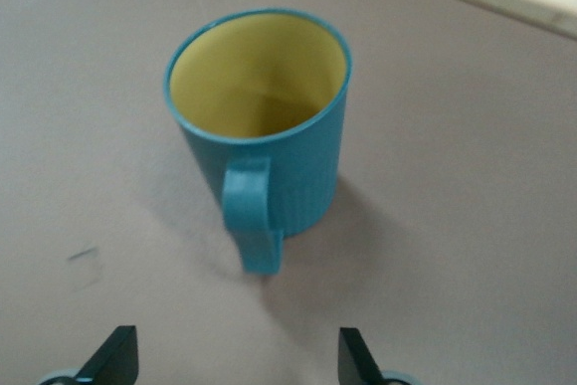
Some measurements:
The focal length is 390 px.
Query: Estimate the distance from the fingertips to the handle. In millimetres, please. A rough figure will do. Format: JSON
Result: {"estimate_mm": 68}
Query: Gripper-to-cup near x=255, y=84 alignment offset, please. In millimetres, please. A rough figure will do. Format: JSON Positive means right and down.
Result: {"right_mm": 7, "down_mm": -126}
Query: how far forward along the gripper's axis is the cup relative to the finger tips
In millimetres, please. A rough figure will do. Format: JSON
Result: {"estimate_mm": 60}
